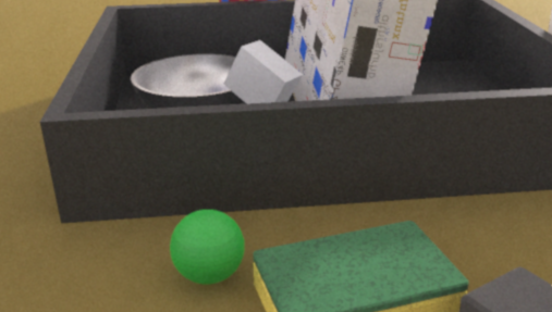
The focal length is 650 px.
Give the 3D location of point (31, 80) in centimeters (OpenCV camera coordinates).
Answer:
(-26.0, -8.0, 69.7)

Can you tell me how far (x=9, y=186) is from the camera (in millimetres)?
489

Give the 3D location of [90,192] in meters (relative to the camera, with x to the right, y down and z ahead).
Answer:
(-0.123, 0.025, 0.433)

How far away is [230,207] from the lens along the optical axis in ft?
1.467

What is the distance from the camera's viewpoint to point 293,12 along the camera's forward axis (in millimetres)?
682

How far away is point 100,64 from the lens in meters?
0.555

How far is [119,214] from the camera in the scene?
1.450ft

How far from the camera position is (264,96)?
526 mm

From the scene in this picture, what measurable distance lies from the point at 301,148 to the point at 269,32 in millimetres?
288

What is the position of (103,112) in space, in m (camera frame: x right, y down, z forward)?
(-0.110, -0.028, 0.419)

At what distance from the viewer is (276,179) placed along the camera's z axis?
1.447 ft

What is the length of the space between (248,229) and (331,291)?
0.111 m

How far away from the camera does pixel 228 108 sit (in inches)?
16.58

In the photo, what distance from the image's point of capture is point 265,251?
1.192 ft
